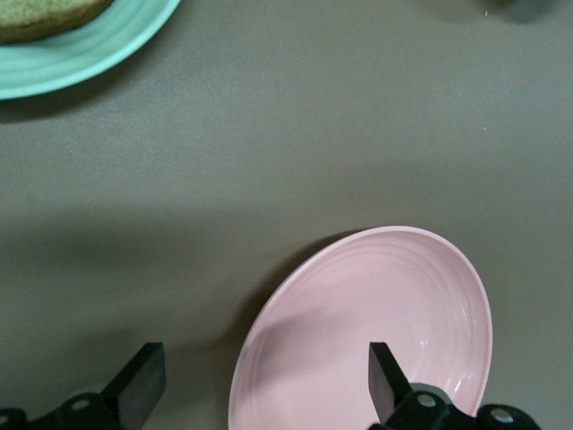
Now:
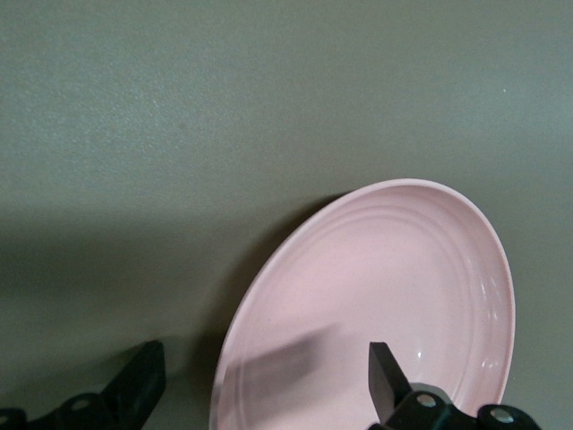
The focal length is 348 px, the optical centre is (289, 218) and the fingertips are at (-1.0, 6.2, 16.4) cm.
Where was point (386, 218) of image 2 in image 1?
[383, 253]
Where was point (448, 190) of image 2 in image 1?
[435, 236]
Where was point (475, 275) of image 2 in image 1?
[457, 298]
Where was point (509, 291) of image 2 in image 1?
[487, 315]
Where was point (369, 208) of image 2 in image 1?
[368, 246]
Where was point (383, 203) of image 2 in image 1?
[380, 242]
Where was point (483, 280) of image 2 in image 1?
[463, 303]
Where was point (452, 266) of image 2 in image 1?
[438, 291]
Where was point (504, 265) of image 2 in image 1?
[482, 294]
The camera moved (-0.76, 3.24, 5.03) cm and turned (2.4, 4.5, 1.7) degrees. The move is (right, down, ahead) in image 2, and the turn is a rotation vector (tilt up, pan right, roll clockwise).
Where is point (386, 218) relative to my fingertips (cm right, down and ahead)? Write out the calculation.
Same point in image 1: (383, 253)
Lens distortion: small
Corrected for the turn = (383, 253) rotated by (-2.4, -4.5, -1.7) degrees = (356, 265)
Parallax in y = 265 − 218 = 47 px
Pixels from centre = 265 − 218 = 47 px
Depth = (focal length × move down − pixels from centre × move ahead) ÷ parallax = (348 × 3.24 − 47 × 5.03) ÷ 47 = (1127.52 − 236.41) ÷ 47 = 891.11 ÷ 47 = 19.0 cm
Right of the camera = (x − centre x) × depth ÷ focal length = (386 − 289) × 19.0 ÷ 348 = 5.3 cm
Down from the camera = (y − centre y) × depth ÷ focal length = (218 − 218) × 19.0 ÷ 348 = 0.0 cm
From the fingertips = (right, down, depth) − fingertips = (5.3, 0.0, 19.0) − (-1.0, 6.2, 16.4) = (6.3, -6.2, 2.6) cm
Between the fingers? no
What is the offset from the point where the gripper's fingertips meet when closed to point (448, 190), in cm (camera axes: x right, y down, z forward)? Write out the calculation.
Same point in image 1: (435, 236)
Lens distortion: small
Corrected for the turn = (435, 236) rotated by (-2.4, -4.5, -1.7) degrees = (405, 246)
Parallax in y = 246 − 190 = 56 px
Pixels from centre = 246 − 218 = 28 px
Depth = (focal length × move down − pixels from centre × move ahead) ÷ parallax = (348 × 3.24 − 28 × 5.03) ÷ 56 = (1127.52 − 140.84) ÷ 56 = 986.68 ÷ 56 = 17.6 cm
Right of the camera = (x − centre x) × depth ÷ focal length = (448 − 289) × 17.6 ÷ 348 = 8.0 cm
Down from the camera = (y − centre y) × depth ÷ focal length = (190 − 218) × 17.6 ÷ 348 = -1.4 cm
From the fingertips = (right, down, depth) − fingertips = (8.0, -1.4, 17.6) − (-1.0, 6.2, 16.4) = (9.0, -7.6, 1.2) cm
Between the fingers? no
